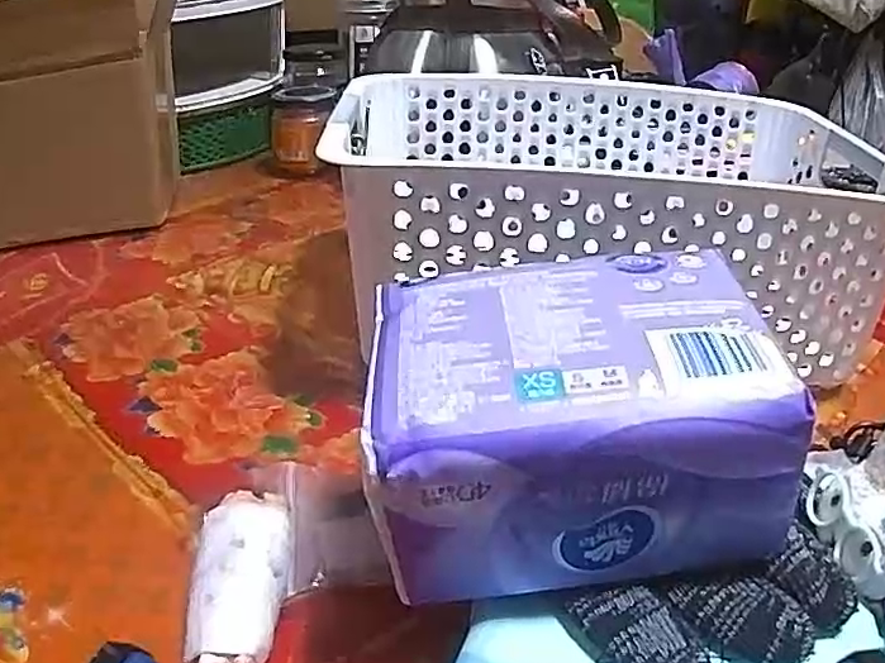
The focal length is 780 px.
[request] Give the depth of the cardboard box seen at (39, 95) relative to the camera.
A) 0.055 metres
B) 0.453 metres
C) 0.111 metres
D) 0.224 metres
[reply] B
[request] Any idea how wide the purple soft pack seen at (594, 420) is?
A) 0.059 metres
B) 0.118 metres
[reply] B
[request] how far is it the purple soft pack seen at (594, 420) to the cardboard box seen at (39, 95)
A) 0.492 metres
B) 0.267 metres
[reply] A
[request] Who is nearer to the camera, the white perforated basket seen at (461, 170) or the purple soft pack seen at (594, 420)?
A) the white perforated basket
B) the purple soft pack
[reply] B
